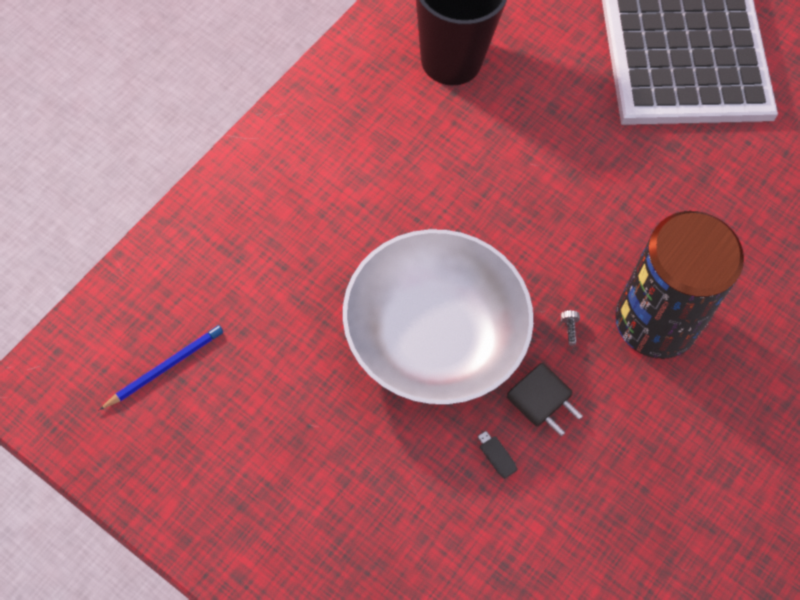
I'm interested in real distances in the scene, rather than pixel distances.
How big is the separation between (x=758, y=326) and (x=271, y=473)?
39.2 centimetres

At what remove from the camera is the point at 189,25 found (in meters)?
2.090

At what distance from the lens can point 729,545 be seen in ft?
2.943

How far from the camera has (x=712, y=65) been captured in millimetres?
1052

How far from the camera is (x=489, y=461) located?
0.912 metres

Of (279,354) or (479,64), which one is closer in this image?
(279,354)

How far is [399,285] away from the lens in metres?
0.960

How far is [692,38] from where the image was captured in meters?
1.061

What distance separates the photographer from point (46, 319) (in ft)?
3.098

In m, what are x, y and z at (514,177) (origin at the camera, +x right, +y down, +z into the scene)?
(0.093, -0.100, 1.016)

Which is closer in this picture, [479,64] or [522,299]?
[522,299]

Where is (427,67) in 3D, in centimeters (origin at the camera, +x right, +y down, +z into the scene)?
(2.3, -19.4, 104.1)

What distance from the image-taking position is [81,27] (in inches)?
81.79

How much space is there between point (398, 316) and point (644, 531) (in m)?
0.241

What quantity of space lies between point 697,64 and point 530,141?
159mm

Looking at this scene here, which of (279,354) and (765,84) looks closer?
(279,354)

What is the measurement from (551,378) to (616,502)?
0.102 m
